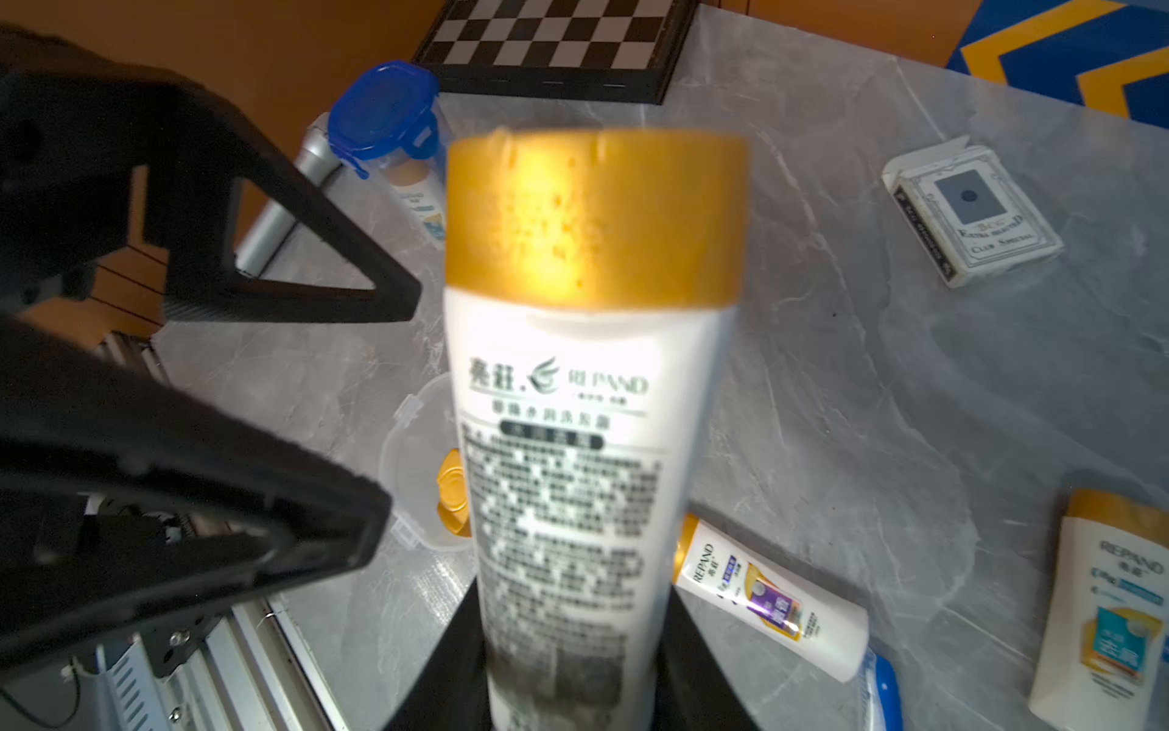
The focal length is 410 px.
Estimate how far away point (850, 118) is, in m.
0.371
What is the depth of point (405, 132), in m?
0.287
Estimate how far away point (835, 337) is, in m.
0.309
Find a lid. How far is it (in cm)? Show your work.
Position in the image: (383, 115)
Edge pixels: (328, 135), (433, 103)
Apparent size = √((433 − 328)² + (135 − 103)²) = 110 px
Physical size ≈ 8.4 cm
Depth = focal length × physical size ÷ apparent size = 410 × 8.4 ÷ 110 = 31.3 cm
